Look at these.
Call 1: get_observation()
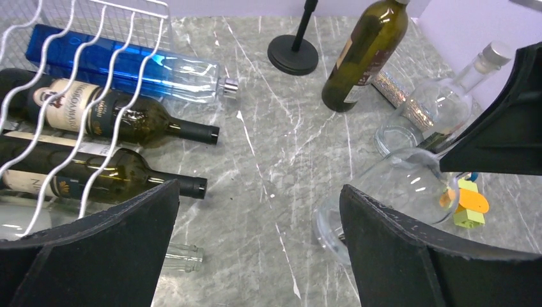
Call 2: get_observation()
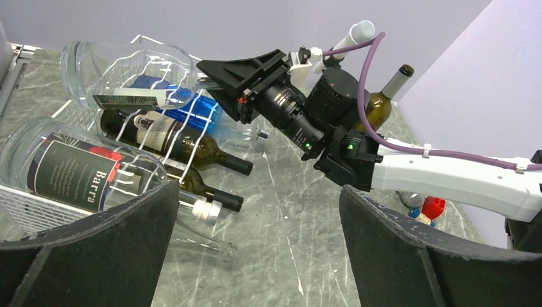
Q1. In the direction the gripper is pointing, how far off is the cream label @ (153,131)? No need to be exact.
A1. 271 mm

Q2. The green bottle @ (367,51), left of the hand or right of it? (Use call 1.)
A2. right

